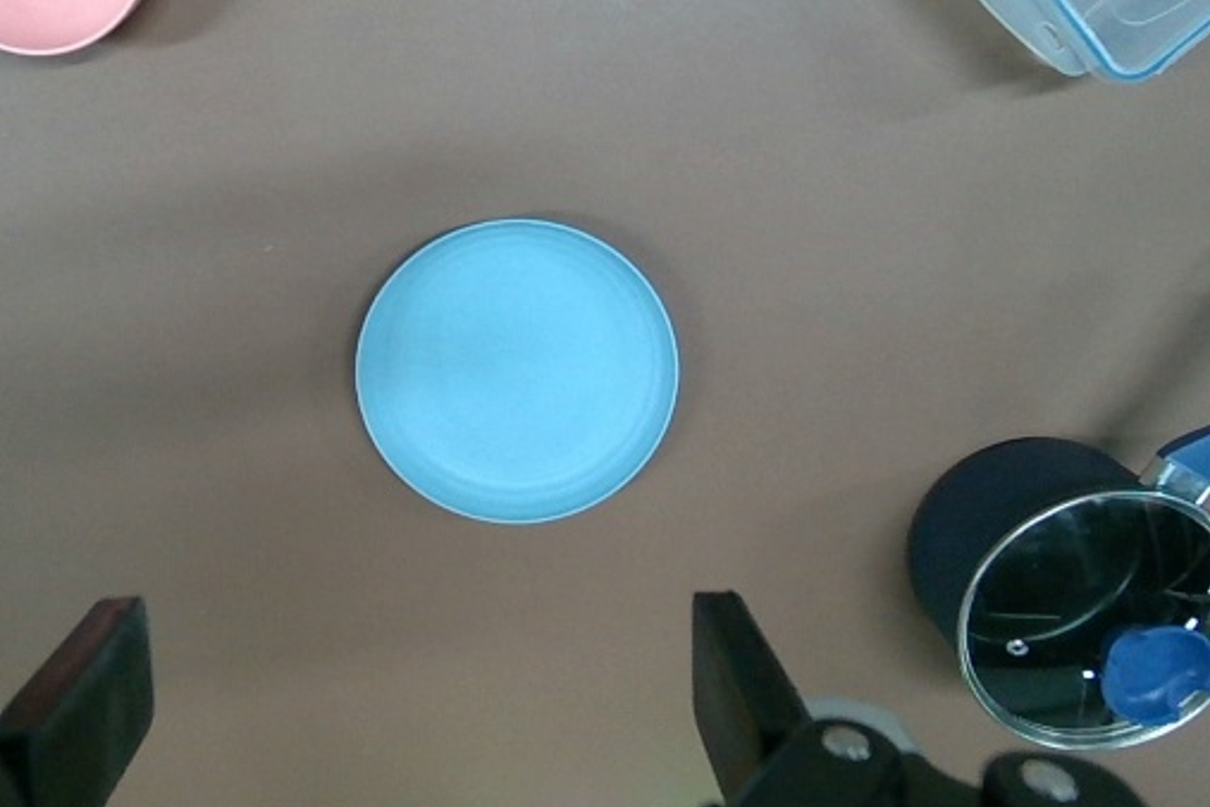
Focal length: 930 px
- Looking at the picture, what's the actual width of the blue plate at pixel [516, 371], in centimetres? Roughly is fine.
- My estimate is 21 centimetres.
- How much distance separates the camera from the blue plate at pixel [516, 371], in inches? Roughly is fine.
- That's 23 inches.
